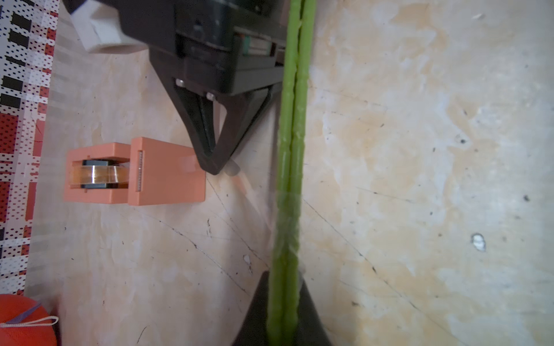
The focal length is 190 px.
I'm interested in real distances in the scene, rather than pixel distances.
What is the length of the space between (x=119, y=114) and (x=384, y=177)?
307 millimetres

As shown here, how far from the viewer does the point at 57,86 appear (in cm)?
34.1

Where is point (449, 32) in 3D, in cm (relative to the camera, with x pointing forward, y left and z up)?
(10.9, -9.5, 7.3)

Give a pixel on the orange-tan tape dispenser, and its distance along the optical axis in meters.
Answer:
(135,171), 0.129 meters

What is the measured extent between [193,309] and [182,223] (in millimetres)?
72

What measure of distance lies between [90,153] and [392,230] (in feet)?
0.76

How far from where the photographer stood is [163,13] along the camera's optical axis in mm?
76

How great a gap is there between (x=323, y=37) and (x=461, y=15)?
7.7cm

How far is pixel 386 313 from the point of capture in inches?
4.41

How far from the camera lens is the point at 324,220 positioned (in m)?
0.13

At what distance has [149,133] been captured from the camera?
21.9 centimetres

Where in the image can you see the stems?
(284, 227)

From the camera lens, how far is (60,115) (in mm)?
325

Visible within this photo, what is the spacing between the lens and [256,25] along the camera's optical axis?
0.08 m

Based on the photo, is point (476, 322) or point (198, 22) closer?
point (198, 22)

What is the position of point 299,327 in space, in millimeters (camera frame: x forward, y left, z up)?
(61, -6, -46)

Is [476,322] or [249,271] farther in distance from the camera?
[249,271]

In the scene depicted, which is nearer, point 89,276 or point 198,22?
point 198,22

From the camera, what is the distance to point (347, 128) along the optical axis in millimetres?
128
